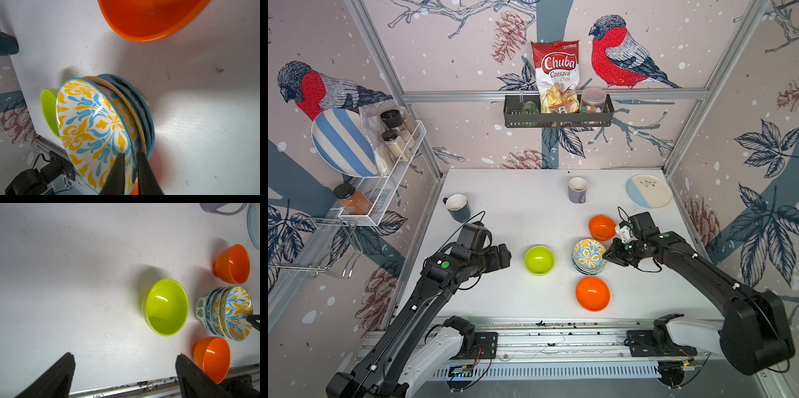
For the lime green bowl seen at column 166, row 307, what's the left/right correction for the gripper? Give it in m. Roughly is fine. right by 0.10
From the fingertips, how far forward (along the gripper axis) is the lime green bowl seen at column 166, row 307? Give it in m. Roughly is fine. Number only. 0.17
